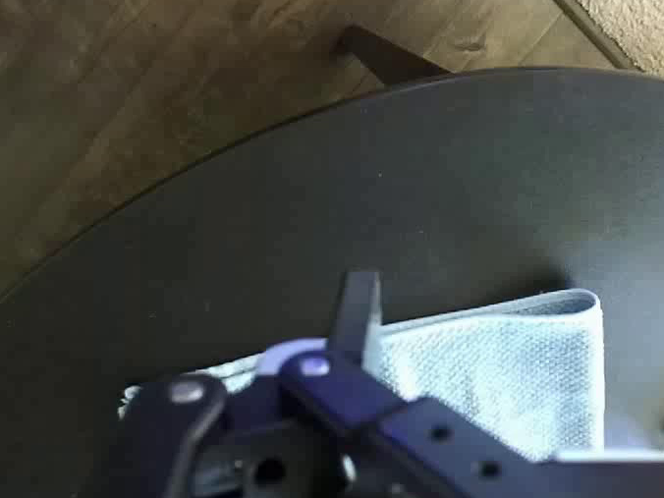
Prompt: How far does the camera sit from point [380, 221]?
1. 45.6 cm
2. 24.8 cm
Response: 1. 45.6 cm

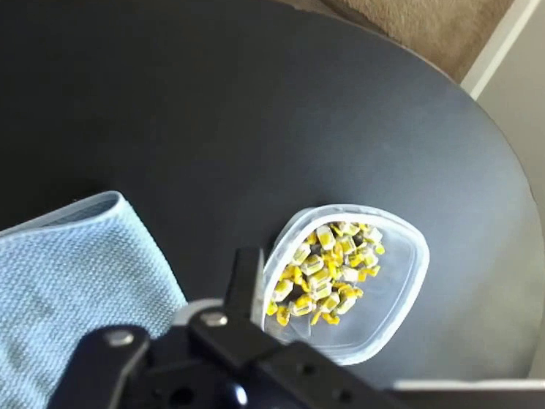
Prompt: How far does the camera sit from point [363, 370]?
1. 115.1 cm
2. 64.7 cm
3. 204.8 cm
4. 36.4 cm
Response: 2. 64.7 cm

